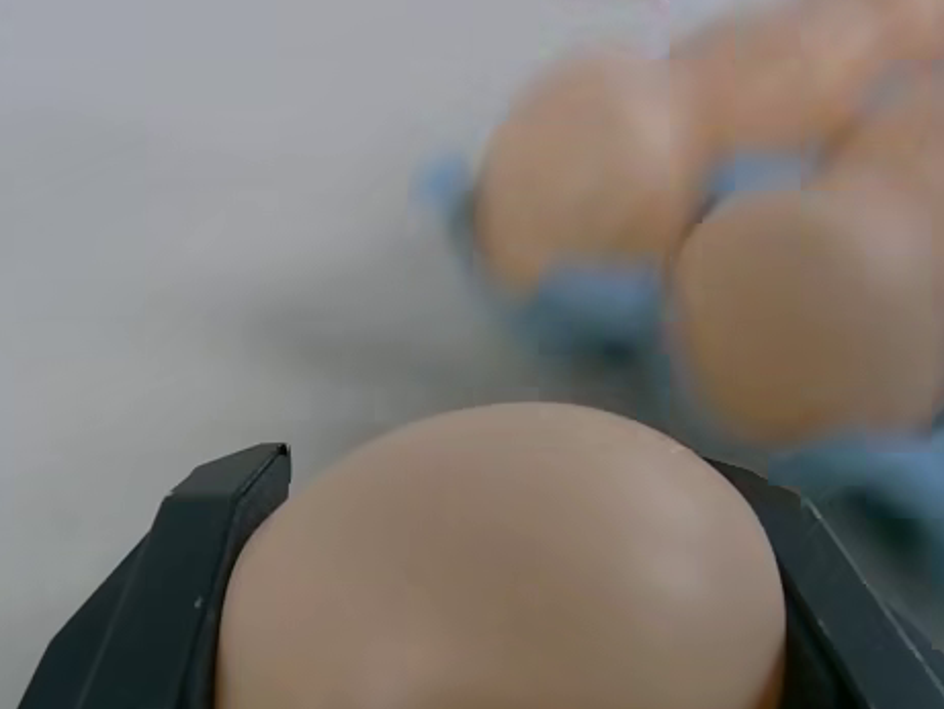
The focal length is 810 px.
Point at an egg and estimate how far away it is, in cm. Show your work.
Position in the image: (500, 656)
Edge pixels: (220, 654), (783, 654)
Apparent span = 783 − 220 = 563 px
Physical span ≈ 4.4 cm
Distance = focal length × physical span ÷ apparent span = 810 × 4.4 ÷ 563 = 6.3 cm
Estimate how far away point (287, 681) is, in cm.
6.1
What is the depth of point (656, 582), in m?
0.061
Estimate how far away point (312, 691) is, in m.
0.060
